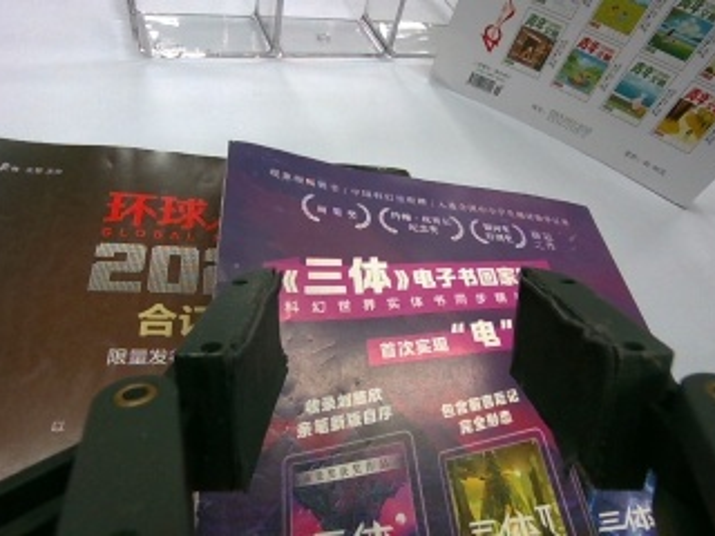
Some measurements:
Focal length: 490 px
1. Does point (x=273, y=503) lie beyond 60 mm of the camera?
yep
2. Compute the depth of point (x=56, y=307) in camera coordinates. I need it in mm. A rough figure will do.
170 mm
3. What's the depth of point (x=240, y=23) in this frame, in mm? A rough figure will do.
317 mm
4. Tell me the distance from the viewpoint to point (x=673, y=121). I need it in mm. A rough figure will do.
285 mm
